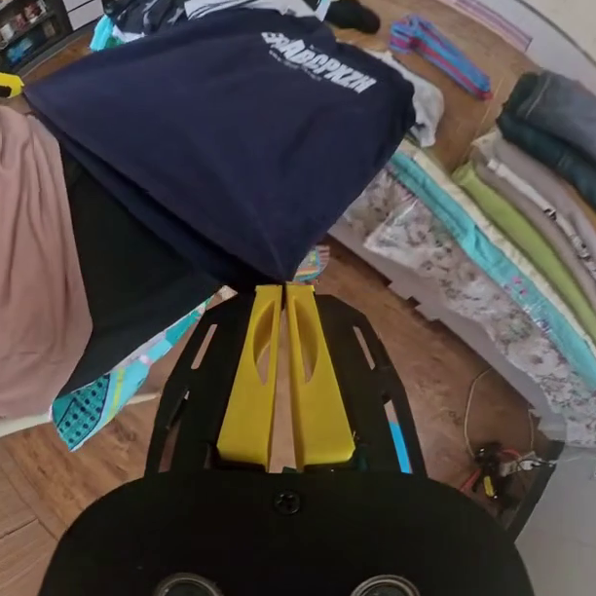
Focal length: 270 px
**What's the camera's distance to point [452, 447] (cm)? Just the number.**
91.8

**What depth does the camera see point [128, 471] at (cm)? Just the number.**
77.2

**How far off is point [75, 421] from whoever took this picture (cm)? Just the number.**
28.8

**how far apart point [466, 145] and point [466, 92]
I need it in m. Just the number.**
0.312

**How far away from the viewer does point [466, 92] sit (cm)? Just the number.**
58.7

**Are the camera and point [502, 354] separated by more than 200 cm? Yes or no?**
No.

